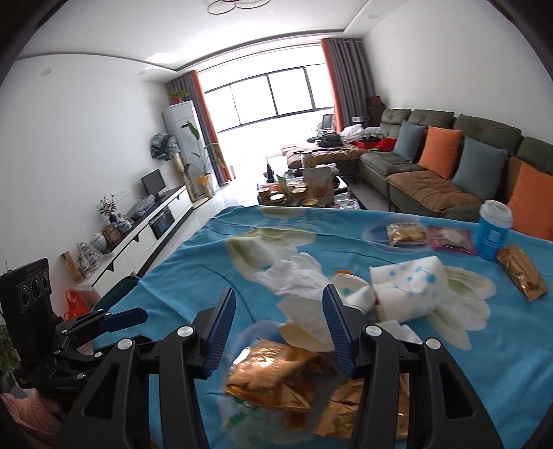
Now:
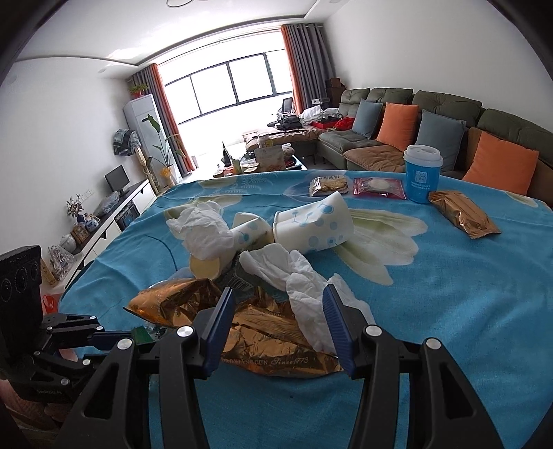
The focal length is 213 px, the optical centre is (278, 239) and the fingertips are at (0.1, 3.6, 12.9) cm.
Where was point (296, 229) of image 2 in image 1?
[403, 298]
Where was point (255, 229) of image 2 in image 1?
[369, 300]
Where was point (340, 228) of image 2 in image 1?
[438, 296]
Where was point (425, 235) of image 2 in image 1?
[495, 298]
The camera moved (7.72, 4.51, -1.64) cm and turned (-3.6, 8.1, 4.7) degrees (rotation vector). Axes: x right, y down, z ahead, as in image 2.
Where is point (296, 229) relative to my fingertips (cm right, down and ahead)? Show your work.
In image 1: (403, 298)
Lens distortion: too large to triangulate
Depth by eye ≈ 20.4 cm
Right of the camera = (x − centre x) × depth ÷ focal length = (296 − 278) × 20.4 ÷ 213 = 1.7 cm
Down from the camera = (y − centre y) × depth ÷ focal length = (229 − 239) × 20.4 ÷ 213 = -1.0 cm
From the fingertips = (right, down, depth) − fingertips = (1.7, -1.0, 20.4) − (0.1, 3.6, 12.9) = (1.6, -4.6, 7.5) cm
Would closing now pinch that exact spot? no
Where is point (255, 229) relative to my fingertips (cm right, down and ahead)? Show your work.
In image 1: (369, 300)
Lens distortion: too large to triangulate
Depth by eye ≈ 18.9 cm
Right of the camera = (x − centre x) × depth ÷ focal length = (255 − 278) × 18.9 ÷ 213 = -2.0 cm
Down from the camera = (y − centre y) × depth ÷ focal length = (229 − 239) × 18.9 ÷ 213 = -0.9 cm
From the fingertips = (right, down, depth) − fingertips = (-2.0, -0.9, 18.9) − (0.1, 3.6, 12.9) = (-2.1, -4.5, 6.0) cm
Would closing now pinch that exact spot? no
